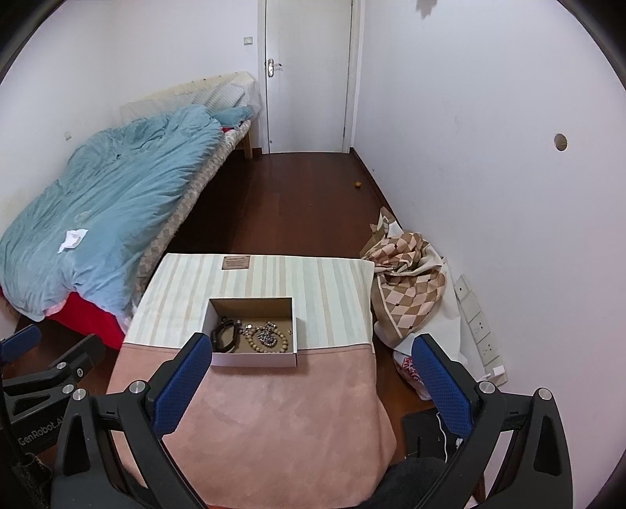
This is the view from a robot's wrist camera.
Depth to the point at 282,462, please. Reply in plain English.
Answer:
About 30.0 cm from the camera.
Assess if the point at 450,333 is at a larger distance from the camera than the point at 361,336.
Answer:
Yep.
What distance is the point at 360,136 from the camera at? Reply in plain English.
Answer:
The point at 360,136 sits about 198.9 cm away.
Find the difference in distance from the camera, the point at 417,322 versus the point at 150,314. Reply in plain English.
Answer:
Depth difference is 29.0 cm.
What depth does the camera see the point at 185,274 at? Reply in plain English.
Answer:
Somewhere near 57.9 cm.
